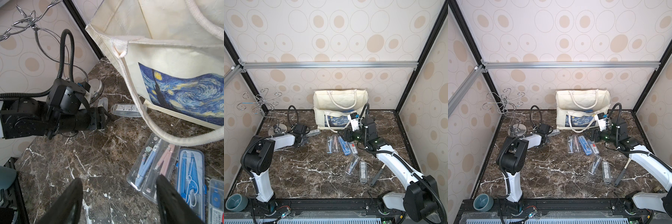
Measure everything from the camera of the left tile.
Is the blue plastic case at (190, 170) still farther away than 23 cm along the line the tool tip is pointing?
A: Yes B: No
B
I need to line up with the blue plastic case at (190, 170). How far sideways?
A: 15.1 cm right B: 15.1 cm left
A
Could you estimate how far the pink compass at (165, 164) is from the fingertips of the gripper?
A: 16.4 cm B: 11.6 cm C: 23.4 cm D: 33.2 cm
C
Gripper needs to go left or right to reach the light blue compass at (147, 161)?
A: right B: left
A
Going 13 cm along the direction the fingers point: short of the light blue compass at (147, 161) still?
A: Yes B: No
A
